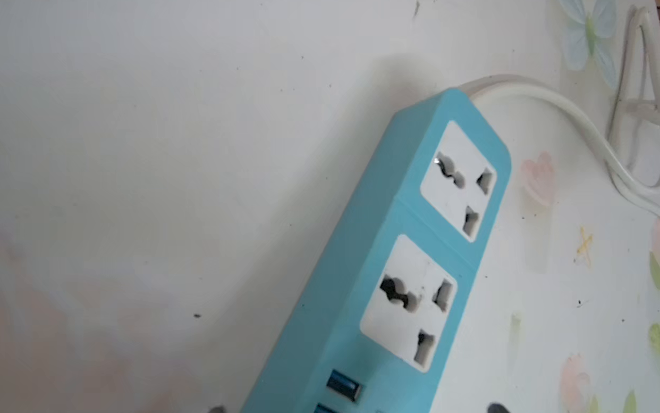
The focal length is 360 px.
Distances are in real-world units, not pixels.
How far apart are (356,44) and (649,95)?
340mm

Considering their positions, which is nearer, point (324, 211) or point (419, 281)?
point (419, 281)

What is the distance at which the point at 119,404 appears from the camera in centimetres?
10.6

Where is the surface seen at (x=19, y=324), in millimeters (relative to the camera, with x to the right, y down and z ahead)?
(-79, 29, 98)

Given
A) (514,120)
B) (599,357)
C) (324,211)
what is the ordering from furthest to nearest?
(599,357) → (514,120) → (324,211)

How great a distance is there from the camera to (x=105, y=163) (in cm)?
11.1

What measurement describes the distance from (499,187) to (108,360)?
0.495 feet

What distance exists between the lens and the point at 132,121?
11.5cm

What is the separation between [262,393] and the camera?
0.117 m

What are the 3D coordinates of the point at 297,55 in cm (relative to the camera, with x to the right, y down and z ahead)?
(-1.2, -5.4, 14.4)

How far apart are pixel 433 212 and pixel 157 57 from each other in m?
0.103

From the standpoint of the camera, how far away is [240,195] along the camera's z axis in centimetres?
12.8

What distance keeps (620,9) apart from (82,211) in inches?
16.45

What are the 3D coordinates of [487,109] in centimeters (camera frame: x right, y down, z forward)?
(9.0, -5.1, 19.8)

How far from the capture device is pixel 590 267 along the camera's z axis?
241 mm

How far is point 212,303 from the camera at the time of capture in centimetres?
12.0

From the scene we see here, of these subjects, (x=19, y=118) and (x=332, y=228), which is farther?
(x=332, y=228)

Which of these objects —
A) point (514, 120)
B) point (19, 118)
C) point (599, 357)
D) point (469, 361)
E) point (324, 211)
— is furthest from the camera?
point (599, 357)

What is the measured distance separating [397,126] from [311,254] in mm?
63

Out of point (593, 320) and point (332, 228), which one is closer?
point (332, 228)

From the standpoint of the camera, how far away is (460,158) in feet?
0.456

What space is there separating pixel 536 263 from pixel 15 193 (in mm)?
237

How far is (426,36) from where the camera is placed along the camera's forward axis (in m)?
0.180
